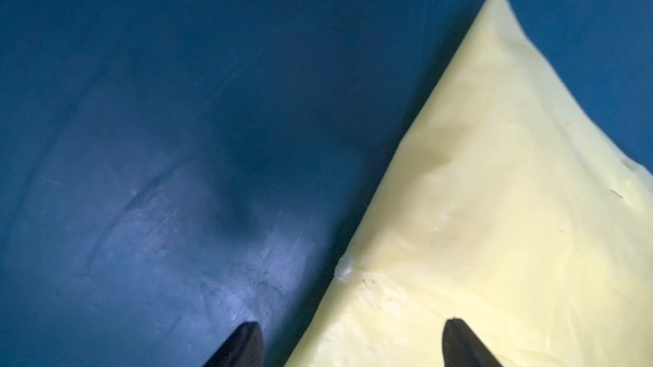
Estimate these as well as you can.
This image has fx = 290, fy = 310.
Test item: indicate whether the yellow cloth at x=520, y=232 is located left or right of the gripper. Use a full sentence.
Relative to the gripper, the yellow cloth at x=520, y=232 is on the right.
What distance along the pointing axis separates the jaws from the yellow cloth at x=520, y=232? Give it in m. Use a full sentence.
Projected onto the approach axis, the distance from the fingertips to the yellow cloth at x=520, y=232 comes to 0.058 m.
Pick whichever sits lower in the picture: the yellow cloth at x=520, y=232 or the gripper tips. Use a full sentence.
The gripper tips are lower in the picture.
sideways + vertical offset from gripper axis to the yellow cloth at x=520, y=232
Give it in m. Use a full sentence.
To center the yellow cloth at x=520, y=232 on the tool axis, the gripper moves 0.089 m to the right and 0.021 m down.
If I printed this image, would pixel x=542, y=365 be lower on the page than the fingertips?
Yes.
